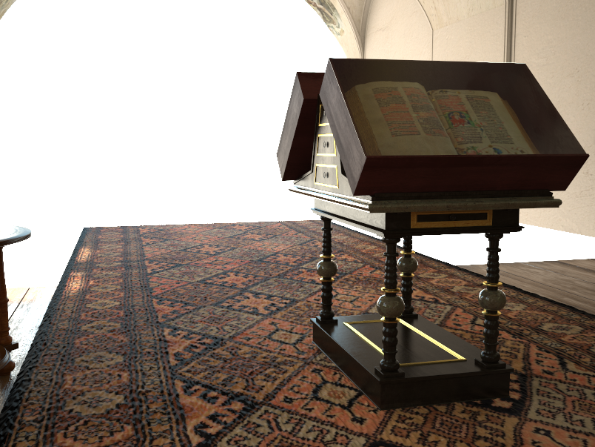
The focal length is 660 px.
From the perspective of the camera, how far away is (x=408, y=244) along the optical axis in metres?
4.92

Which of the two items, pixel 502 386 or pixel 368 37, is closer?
pixel 502 386

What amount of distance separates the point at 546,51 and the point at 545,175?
9157mm

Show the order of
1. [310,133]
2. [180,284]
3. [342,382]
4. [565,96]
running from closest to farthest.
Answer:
1. [342,382]
2. [310,133]
3. [180,284]
4. [565,96]

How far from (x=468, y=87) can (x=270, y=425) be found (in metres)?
2.16

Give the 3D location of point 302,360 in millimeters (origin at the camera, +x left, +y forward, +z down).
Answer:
(-32, 4498, 935)

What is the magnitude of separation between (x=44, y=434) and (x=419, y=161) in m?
2.34

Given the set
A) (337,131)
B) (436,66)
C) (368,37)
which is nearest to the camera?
(337,131)

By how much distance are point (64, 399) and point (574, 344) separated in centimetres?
357

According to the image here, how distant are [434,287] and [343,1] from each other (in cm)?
1436

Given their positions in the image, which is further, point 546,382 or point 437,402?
point 546,382

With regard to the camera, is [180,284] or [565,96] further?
[565,96]

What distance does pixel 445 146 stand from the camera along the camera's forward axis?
3.35m

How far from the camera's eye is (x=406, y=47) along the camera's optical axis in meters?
17.2

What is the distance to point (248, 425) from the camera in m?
3.45

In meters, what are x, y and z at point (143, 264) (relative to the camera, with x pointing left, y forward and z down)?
(1.93, 8.13, 0.51)

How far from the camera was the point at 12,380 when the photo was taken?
4152 millimetres

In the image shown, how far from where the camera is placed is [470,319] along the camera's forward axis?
5594mm

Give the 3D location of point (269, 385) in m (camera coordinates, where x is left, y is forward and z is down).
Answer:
(0.17, 4.02, 0.99)

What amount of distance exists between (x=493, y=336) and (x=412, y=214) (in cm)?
91

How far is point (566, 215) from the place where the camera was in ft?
37.3

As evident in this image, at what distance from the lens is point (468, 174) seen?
341 centimetres

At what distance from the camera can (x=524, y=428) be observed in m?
3.45
